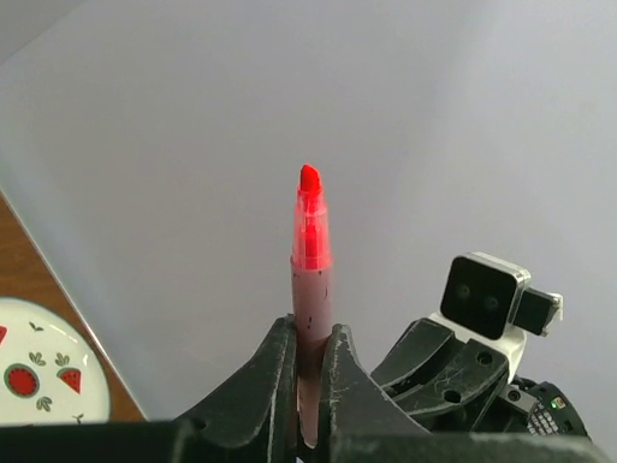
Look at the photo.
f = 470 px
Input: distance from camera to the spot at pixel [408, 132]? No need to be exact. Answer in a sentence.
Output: From the lens, the spot at pixel [408, 132] is about 66 cm away.
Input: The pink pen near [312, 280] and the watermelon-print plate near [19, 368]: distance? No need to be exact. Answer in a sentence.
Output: Measured point to point, the pink pen near [312, 280] and the watermelon-print plate near [19, 368] are 53 cm apart.
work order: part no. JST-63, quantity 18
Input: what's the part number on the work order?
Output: JST-63
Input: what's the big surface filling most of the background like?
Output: it's a plain, smooth, light grey surface.
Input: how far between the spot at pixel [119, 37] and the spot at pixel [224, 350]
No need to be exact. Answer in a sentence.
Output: The estimated distance from the spot at pixel [224, 350] to the spot at pixel [119, 37] is 49 cm.
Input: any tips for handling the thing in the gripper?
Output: keep the exposed tip from touching anything so it doesn't leave ink marks.
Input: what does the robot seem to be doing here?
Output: holding up an uncapped marker
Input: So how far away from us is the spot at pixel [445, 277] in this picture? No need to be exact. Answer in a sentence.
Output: The camera is separated from the spot at pixel [445, 277] by 65 cm.
